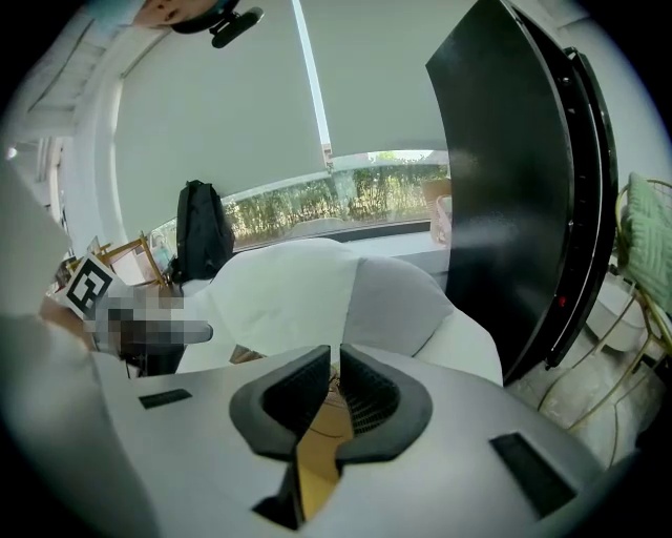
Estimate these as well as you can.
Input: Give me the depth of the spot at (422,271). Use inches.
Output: Depth: 14.1 in.
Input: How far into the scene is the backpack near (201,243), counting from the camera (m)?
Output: I'd estimate 0.621 m.
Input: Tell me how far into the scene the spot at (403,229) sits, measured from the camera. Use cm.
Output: It's about 76.7 cm away.
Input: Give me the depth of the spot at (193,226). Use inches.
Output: Looks like 24.1 in.
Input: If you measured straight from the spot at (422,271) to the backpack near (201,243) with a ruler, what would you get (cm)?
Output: 90.2 cm
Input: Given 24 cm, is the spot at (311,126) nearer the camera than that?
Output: no
